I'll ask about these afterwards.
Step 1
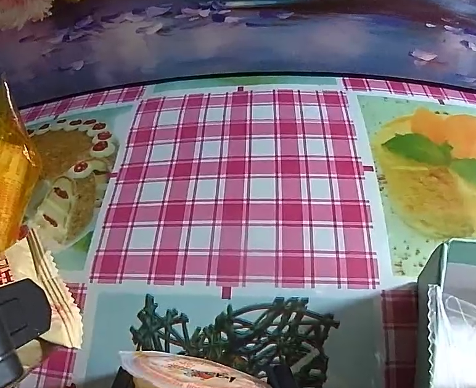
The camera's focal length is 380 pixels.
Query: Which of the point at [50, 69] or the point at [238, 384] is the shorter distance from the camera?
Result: Going with the point at [238, 384].
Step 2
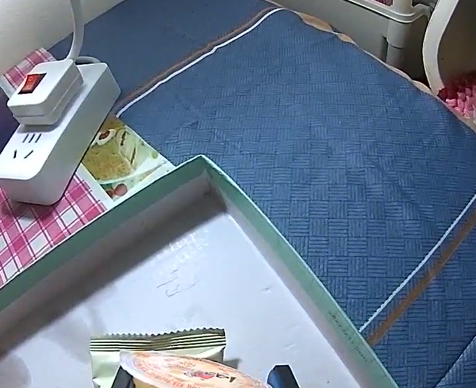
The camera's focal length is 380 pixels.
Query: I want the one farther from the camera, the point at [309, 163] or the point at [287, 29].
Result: I think the point at [287, 29].
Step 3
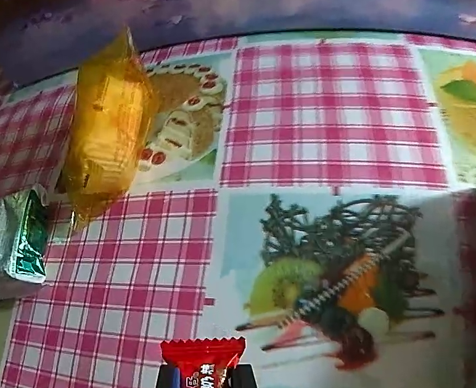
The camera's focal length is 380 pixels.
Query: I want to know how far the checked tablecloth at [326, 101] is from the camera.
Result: The depth is 22.2 cm.
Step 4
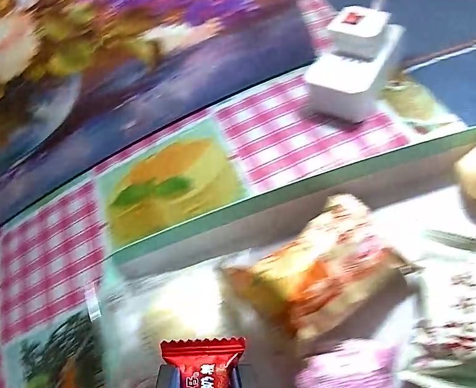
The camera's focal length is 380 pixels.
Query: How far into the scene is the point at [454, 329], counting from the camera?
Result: Its depth is about 15.7 cm.
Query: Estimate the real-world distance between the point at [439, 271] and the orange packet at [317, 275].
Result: Roughly 7.3 cm in a straight line.
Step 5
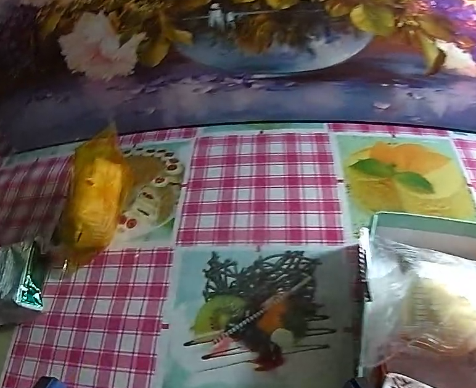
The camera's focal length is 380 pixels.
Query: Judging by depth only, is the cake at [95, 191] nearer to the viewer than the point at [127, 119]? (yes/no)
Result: yes
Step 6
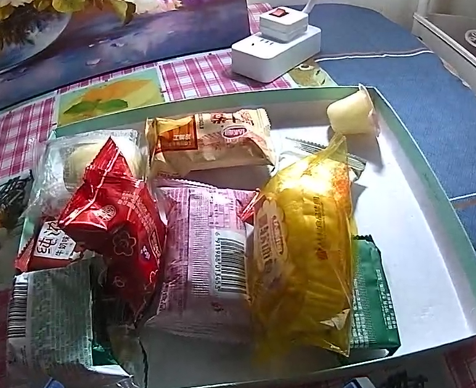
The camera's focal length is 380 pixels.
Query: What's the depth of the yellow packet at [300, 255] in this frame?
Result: About 16.9 cm from the camera.
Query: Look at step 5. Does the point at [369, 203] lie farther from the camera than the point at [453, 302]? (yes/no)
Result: yes
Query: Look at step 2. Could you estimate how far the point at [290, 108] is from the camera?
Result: Roughly 24.9 cm from the viewpoint.
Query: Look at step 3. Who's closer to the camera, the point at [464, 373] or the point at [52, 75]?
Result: The point at [464, 373] is nearer the lens.
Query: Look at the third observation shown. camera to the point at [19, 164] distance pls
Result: I'd estimate 26.5 cm.
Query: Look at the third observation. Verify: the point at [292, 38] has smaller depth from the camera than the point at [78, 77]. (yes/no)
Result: no
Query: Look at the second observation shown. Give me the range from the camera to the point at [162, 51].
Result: Around 30.9 cm.
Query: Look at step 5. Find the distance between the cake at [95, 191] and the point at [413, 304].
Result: It comes to 22.5 cm.
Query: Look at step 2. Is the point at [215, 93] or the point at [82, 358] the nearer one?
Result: The point at [82, 358] is closer to the camera.
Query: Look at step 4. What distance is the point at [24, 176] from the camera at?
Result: 32.6 cm or so.
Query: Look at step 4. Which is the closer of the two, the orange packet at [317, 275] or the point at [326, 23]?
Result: The orange packet at [317, 275] is closer.
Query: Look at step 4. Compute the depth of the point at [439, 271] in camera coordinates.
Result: Roughly 18.2 cm from the viewpoint.
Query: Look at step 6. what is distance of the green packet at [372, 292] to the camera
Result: Its depth is about 19.7 cm.
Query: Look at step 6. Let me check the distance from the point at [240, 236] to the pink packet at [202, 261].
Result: Best guess: 2.9 cm.
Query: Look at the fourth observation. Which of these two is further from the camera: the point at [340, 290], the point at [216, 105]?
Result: That would be the point at [216, 105].
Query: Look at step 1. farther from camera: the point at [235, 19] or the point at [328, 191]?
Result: That would be the point at [235, 19].
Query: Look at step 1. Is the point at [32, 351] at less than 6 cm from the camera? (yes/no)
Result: no
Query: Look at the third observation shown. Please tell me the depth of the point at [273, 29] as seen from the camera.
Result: The point at [273, 29] sits about 26.8 cm away.
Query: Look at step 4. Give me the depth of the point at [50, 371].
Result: About 23.1 cm from the camera.
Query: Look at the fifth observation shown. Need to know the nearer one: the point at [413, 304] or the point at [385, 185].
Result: The closer one is the point at [413, 304].
